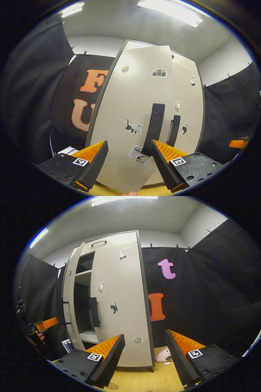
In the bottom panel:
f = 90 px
- depth check: the spot at pixel 193,265 beyond the small pink toy @ 164,355? Answer yes or no.
- yes
- Which one's nearer, the spot at pixel 176,234 or the spot at pixel 125,333?
- Should be the spot at pixel 125,333.
- Give the depth of the spot at pixel 196,255 relative to the camera. (Unit: cm)
- Around 73.9 centimetres.
- Estimate how far from the lens the spot at pixel 121,332 is. (Unit: cm)
- It's roughly 35.8 centimetres from the lens.
- Check: the spot at pixel 132,317 nearer than 60 centimetres to camera? Answer yes or no.
- yes
- Estimate how far from the lens the spot at pixel 133,342 is. (Unit: cm)
- About 34.5 centimetres from the camera.
- Estimate the real-world distance between the small pink toy @ 164,355 and the spot at pixel 176,234. (Unit: cm)
- roughly 265.1 centimetres
